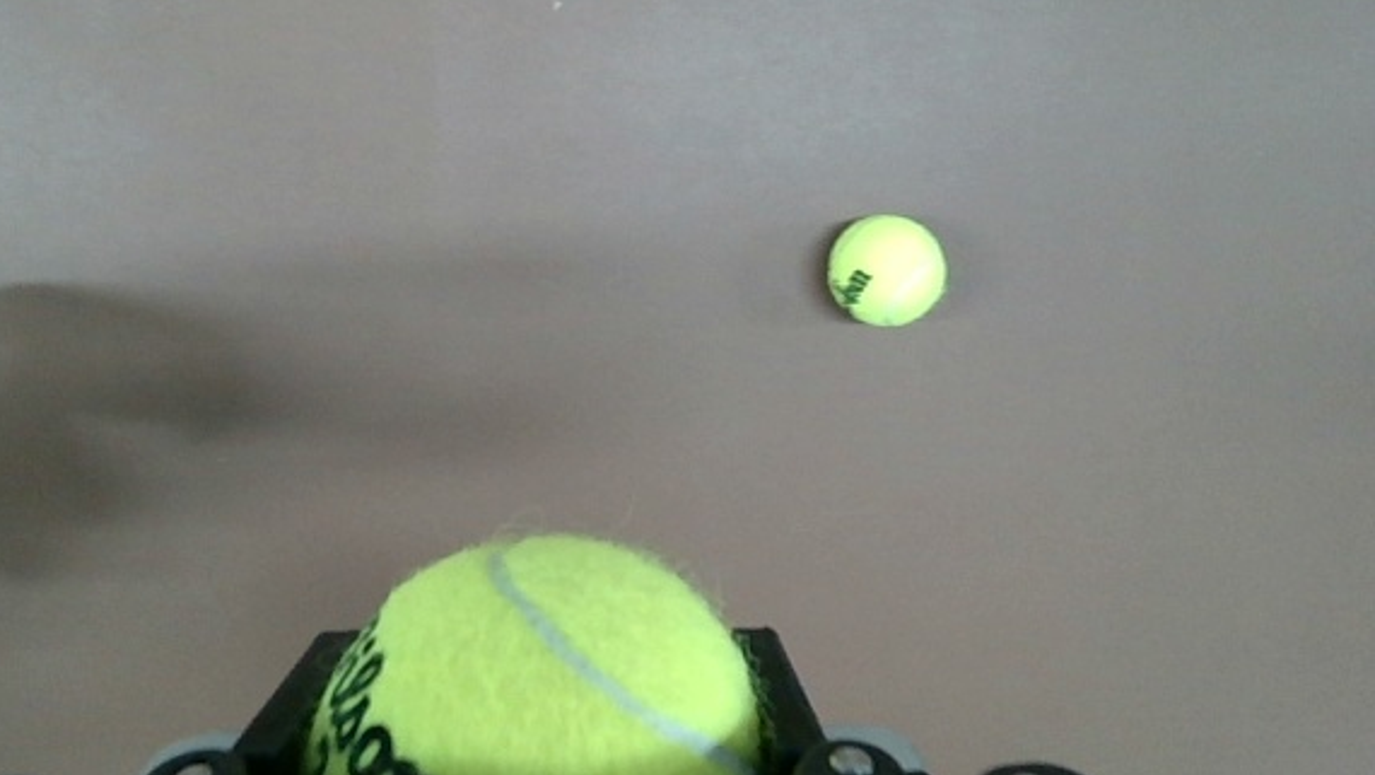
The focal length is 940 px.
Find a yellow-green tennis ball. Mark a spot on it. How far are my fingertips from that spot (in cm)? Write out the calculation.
Where the fingertips would meet: at (547, 665), depth: about 16.4 cm
Yellow-green tennis ball: at (536, 730), depth: about 10.9 cm
Forward = object depth - fingertip depth = 10.9 - 16.4 = -5.5 cm
Right of the fingertips: about 0.2 cm
Down from the fingertips: about -1.2 cm
Straight-line distance = sqrt(forward^2 + right^2 + down^2) = sqrt((-5.5)^2 + 0.2^2 + (-1.2)^2) = 5.6 cm
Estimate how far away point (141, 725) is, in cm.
66.8
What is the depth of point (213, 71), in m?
0.584
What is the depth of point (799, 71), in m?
0.581
